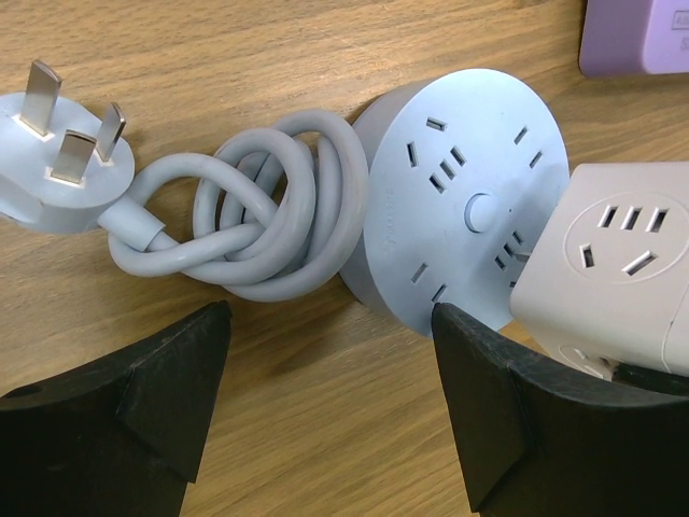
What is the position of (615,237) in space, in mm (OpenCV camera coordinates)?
(75, -8, 118)

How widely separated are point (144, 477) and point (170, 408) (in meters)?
0.016

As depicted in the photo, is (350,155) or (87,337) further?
(87,337)

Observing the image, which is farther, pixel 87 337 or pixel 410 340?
pixel 410 340

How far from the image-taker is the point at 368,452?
194 mm

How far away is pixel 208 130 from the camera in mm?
144

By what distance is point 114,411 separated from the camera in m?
0.077

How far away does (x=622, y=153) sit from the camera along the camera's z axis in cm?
22.2

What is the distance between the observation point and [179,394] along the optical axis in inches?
4.17

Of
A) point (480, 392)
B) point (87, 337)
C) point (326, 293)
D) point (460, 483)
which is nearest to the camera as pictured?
point (480, 392)

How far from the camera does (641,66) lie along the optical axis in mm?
176

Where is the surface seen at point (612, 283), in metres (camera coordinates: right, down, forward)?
(0.071, 0.005, 0.112)

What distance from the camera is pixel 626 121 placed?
0.219 m

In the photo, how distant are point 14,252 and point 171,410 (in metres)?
0.077

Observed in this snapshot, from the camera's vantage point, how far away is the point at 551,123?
0.530 ft

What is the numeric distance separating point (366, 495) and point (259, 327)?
0.102 m

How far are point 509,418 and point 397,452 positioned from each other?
13.5 cm

